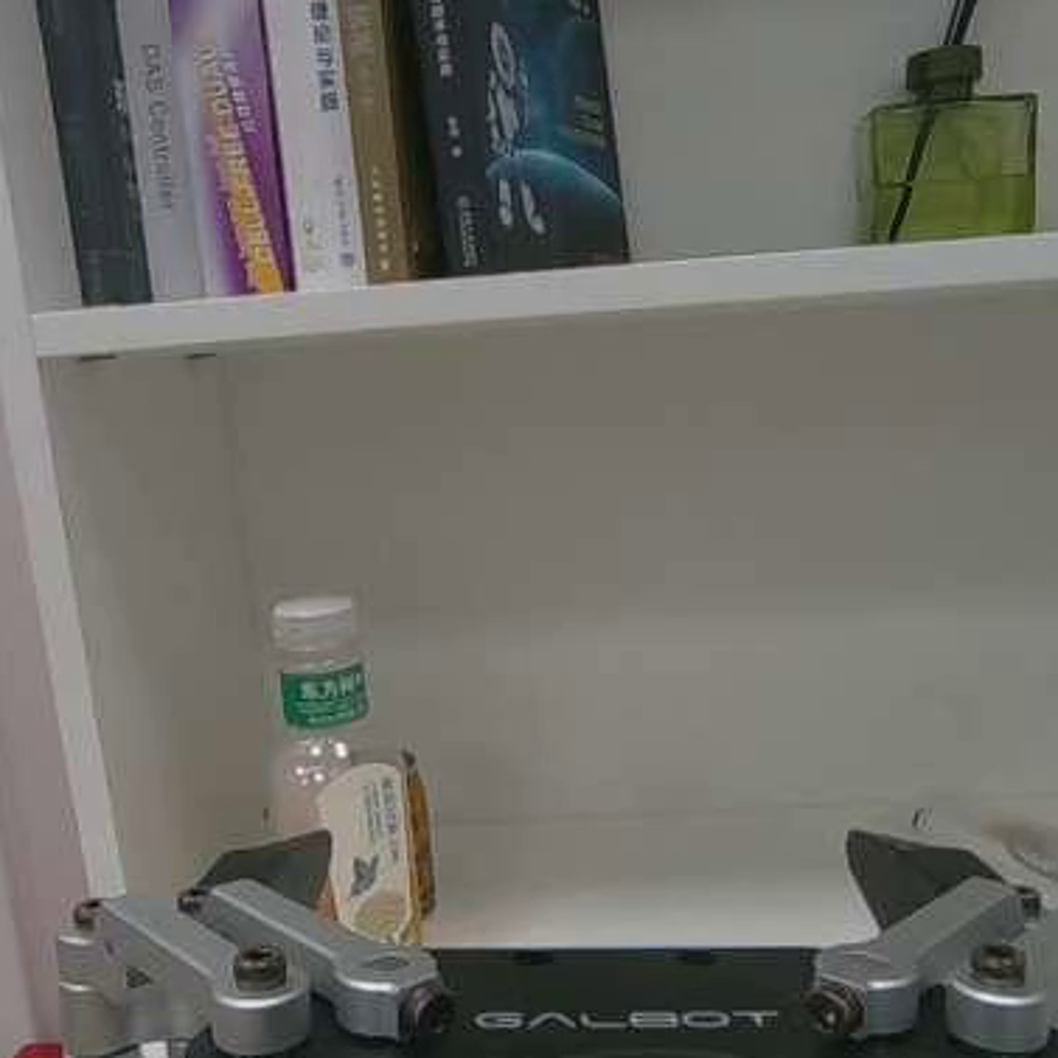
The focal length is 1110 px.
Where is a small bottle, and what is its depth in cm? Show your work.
Pixel: (944, 155)
Edge pixels: (862, 144), (1034, 144)
Size in the image = 1034 - 862 = 172 px
Real size: about 9.3 cm
Depth = focal length * real size / size in the image = 1110 * 9.3 / 172 = 60.0 cm
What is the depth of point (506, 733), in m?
0.75
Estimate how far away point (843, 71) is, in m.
0.64
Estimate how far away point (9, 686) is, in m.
0.77
